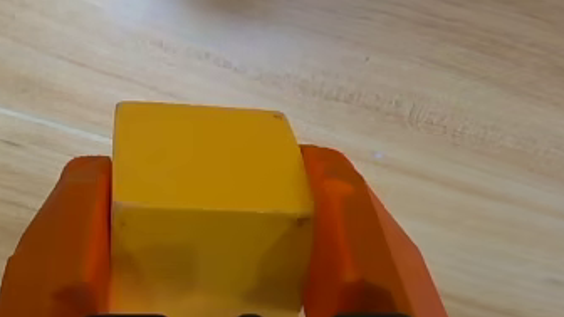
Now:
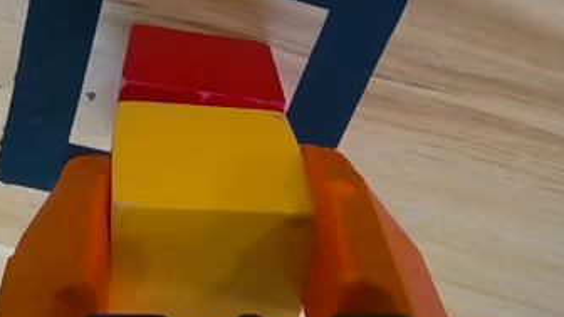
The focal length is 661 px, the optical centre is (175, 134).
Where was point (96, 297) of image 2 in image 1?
on the gripper
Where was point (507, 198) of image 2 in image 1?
out of view
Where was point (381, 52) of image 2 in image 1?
out of view
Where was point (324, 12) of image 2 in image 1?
out of view
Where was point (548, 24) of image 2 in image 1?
out of view
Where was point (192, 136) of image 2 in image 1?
moved
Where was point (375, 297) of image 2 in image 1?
on the gripper
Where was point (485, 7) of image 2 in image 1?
out of view
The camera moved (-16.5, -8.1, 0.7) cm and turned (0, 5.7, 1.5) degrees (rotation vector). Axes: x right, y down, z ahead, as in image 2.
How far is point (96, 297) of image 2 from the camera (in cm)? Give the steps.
Match in image 1: it moves with the camera, so can't triangulate
Depth by eye ≈ 10.5 cm
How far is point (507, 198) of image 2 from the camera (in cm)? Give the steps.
Match in image 1: out of view, so can't triangulate
Depth by eye ≈ 21.8 cm
